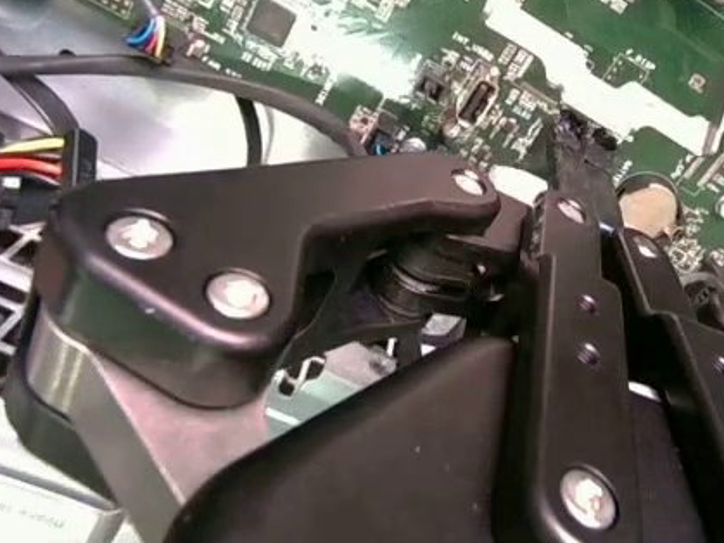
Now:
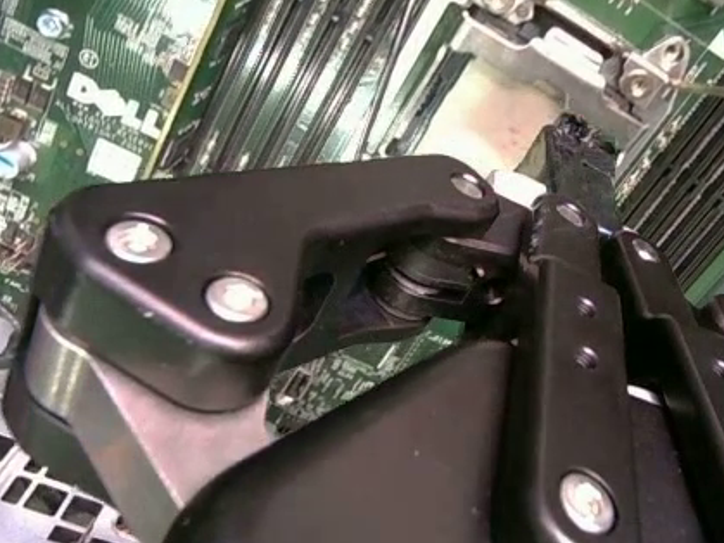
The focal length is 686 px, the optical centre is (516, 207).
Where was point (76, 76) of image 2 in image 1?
out of view
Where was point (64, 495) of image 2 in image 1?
hidden
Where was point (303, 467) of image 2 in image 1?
on the gripper
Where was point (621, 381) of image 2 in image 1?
on the gripper
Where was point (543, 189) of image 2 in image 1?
moved
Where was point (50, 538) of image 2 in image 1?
hidden
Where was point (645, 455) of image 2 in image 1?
on the gripper
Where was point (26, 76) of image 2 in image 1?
out of view
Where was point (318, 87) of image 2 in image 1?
out of view
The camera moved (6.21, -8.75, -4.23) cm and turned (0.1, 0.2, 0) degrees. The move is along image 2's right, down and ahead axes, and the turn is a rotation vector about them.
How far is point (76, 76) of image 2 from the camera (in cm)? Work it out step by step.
Match in image 1: out of view, so can't triangulate
Depth ≈ 19.0 cm
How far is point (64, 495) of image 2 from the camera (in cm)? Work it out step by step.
Match in image 1: hidden, so can't triangulate
Depth ≈ 25.4 cm
